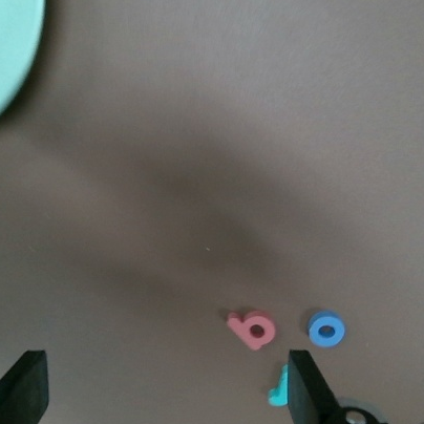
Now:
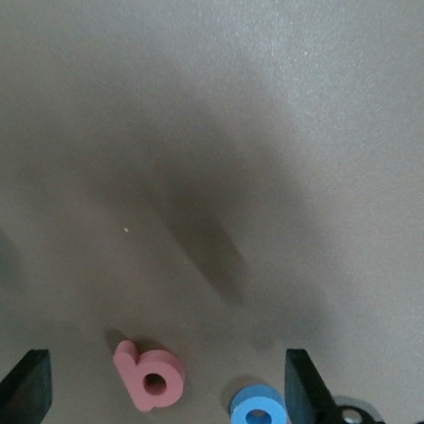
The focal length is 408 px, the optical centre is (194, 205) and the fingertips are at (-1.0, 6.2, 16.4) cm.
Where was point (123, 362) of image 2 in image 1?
[234, 324]
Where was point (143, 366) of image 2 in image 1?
[246, 323]
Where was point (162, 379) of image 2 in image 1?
[260, 326]
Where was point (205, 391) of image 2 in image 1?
[288, 326]
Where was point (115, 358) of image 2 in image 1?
[228, 323]
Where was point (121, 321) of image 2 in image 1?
[224, 301]
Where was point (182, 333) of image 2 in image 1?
[262, 296]
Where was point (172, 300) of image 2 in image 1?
[249, 279]
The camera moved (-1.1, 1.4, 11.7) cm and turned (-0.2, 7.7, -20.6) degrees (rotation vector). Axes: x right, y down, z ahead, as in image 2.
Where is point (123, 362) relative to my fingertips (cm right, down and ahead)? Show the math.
In image 1: (234, 324)
Lens distortion: small
With the camera's turn undone = (234, 324) rotated by (0.2, -7.7, 20.6) degrees = (136, 320)
Parallax in y = 320 - 362 = -42 px
Pixels from centre = 320 - 205 = 115 px
Depth = (focal length × move down - pixels from centre × move ahead) / parallax = (408 × 1.4 - 115 × 11.7) / (-42) = (571.2 - 1345.5) / (-42) = -774.3 / (-42) = 18.4 cm
Right of the camera = (x - centre x) × depth / focal length = (123 - 194) × 18.4 / 408 = -3.2 cm
Down from the camera = (y - centre y) × depth / focal length = (362 - 205) × 18.4 / 408 = 7.1 cm
From the fingertips = (right, down, depth) - fingertips = (-3.2, 7.1, 18.4) - (-1.0, 6.2, 16.4) = (-2.2, 0.9, 2.0) cm
Between the fingers? no
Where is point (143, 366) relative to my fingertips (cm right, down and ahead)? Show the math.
In image 1: (246, 323)
Lens distortion: small
With the camera's turn undone = (246, 323) rotated by (0.2, -7.7, 20.6) degrees = (148, 322)
Parallax in y = 322 - 366 = -44 px
Pixels from centre = 322 - 205 = 117 px
Depth = (focal length × move down - pixels from centre × move ahead) / parallax = (408 × 1.4 - 117 × 11.7) / (-44) = (571.2 - 1368.9) / (-44) = -797.7 / (-44) = 18.1 cm
Right of the camera = (x - centre x) × depth / focal length = (143 - 194) × 18.1 / 408 = -2.3 cm
Down from the camera = (y - centre y) × depth / focal length = (366 - 205) × 18.1 / 408 = 7.1 cm
From the fingertips = (right, down, depth) - fingertips = (-2.3, 7.1, 18.1) - (-1.0, 6.2, 16.4) = (-1.3, 0.9, 1.7) cm
Between the fingers? no
